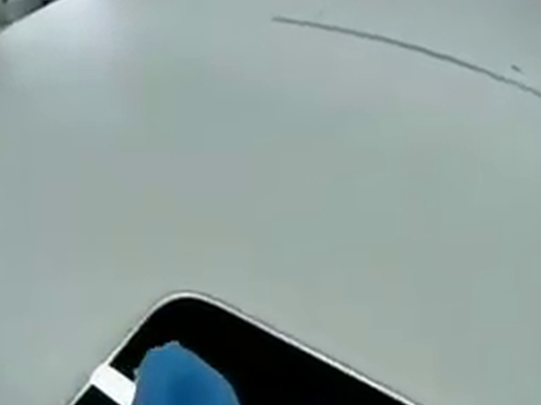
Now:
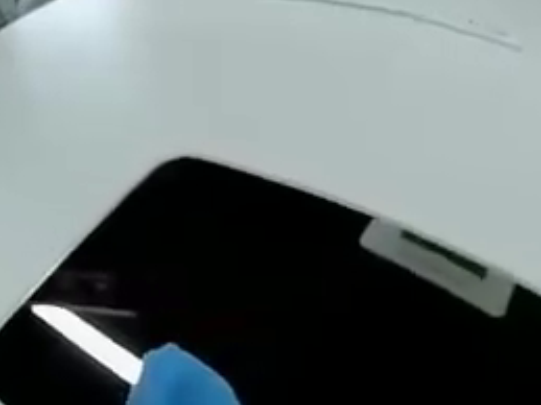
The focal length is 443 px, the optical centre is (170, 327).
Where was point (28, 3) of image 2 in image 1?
[16, 4]
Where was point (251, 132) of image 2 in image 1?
[268, 240]
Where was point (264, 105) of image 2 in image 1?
[283, 194]
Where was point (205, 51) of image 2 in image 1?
[205, 98]
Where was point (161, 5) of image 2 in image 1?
[152, 26]
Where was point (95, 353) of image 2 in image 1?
out of view
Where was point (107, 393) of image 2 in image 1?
out of view
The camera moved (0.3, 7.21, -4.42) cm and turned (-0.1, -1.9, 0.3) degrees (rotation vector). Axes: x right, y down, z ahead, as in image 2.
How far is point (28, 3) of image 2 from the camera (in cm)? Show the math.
Match in image 1: (16, 4)
Lens distortion: too large to triangulate
Depth: about 339.3 cm
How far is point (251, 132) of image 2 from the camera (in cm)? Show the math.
Match in image 1: (268, 240)
Lens distortion: too large to triangulate
Depth: about 23.1 cm
